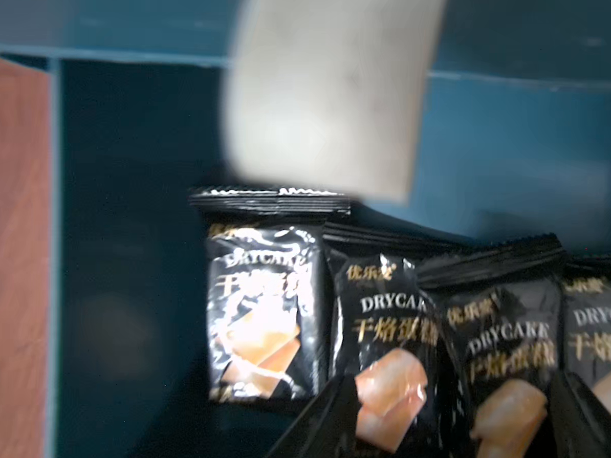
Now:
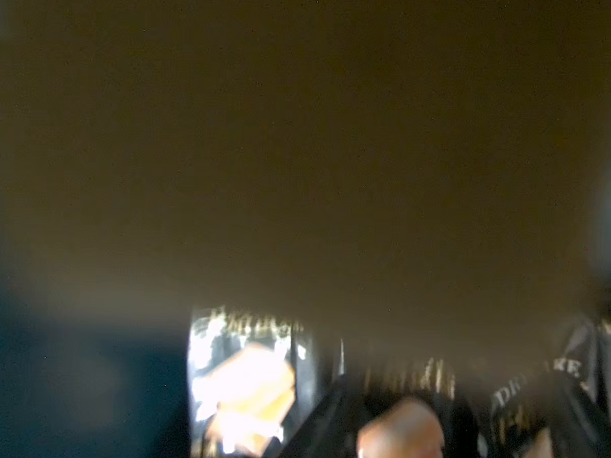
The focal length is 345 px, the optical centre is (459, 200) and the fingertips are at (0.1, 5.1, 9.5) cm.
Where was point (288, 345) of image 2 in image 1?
[294, 299]
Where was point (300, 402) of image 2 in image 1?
[304, 349]
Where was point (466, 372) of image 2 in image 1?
[445, 326]
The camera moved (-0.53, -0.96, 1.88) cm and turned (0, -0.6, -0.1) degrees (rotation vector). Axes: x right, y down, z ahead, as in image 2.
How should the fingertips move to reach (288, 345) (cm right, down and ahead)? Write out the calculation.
Match in image 1: (294, 299)
Lens distortion: small
With the camera's turn undone = (294, 299) rotated by (0, 0.6, 0.1) degrees = (298, 298)
Shift in y = 298 - 345 = -47 px
Pixels from centre = 298 - 200 = 98 px
Depth = (focal length × move down - pixels from centre × move ahead) / shift = (345 × (-0.96) - 98 × 1.88) / (-47) = (-331.2 - 184.24) / (-47) = -515.44 / (-47) = 11.0 cm
Right of the camera ≈ -5.4 cm
Down from the camera ≈ 4.3 cm
Offset = (right, down, depth) - fingertips = (-5.4, 4.3, 11.0) - (0.1, 5.1, 9.5) = (-5.5, -0.8, 1.5) cm
Between the fingers? no
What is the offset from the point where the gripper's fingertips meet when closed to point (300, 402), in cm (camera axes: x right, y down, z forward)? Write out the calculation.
Match in image 1: (304, 349)
Lens distortion: small
With the camera's turn undone = (304, 349) rotated by (0, 0.6, 0.1) degrees = (308, 348)
Shift in y = 348 - 402 = -54 px
Pixels from centre = 348 - 200 = 148 px
Depth = (focal length × move down - pixels from centre × move ahead) / shift = (345 × (-0.96) - 148 × 1.88) / (-54) = (-331.2 - 278.24) / (-54) = -609.44 / (-54) = 11.3 cm
Right of the camera ≈ -5.2 cm
Down from the camera ≈ 6.2 cm
Offset = (right, down, depth) - fingertips = (-5.2, 6.2, 11.3) - (0.1, 5.1, 9.5) = (-5.3, 1.1, 1.8) cm
Between the fingers? no
